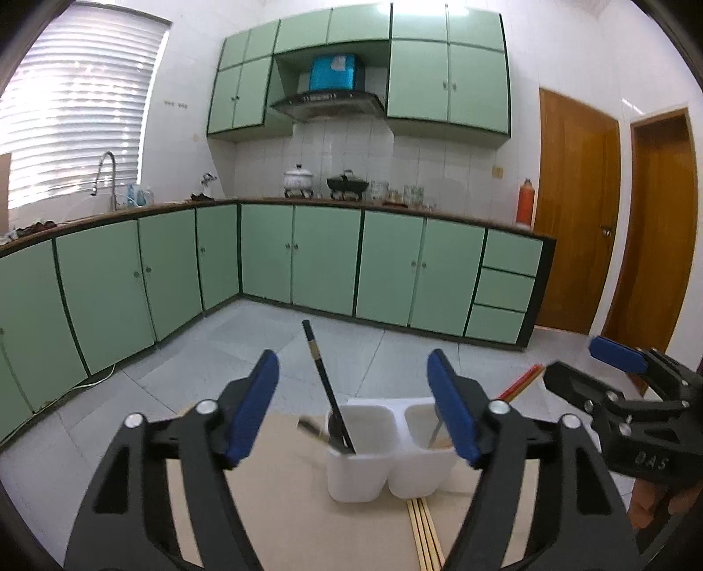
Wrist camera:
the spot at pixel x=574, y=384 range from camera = 0.10 m.
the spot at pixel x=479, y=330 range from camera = 1.58 m.
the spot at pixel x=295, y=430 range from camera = 0.36 m.
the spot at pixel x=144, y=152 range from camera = 1.32 m.
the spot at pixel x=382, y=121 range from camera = 1.85 m.
